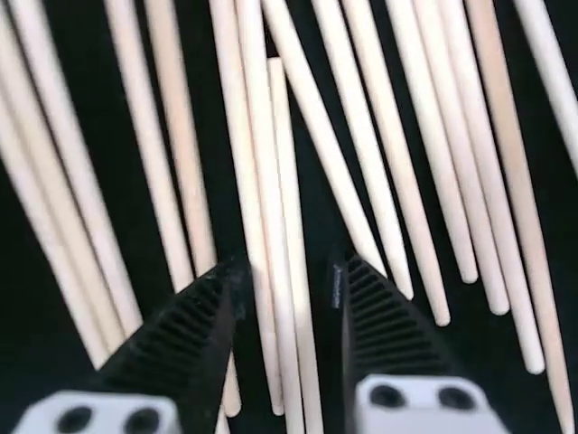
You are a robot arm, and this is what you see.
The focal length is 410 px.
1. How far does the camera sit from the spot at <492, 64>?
0.111m.
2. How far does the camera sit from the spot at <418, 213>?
0.121m.
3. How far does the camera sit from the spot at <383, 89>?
0.110m.
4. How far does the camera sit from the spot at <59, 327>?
0.123m.
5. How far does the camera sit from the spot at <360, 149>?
0.114m.
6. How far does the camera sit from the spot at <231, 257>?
0.122m.
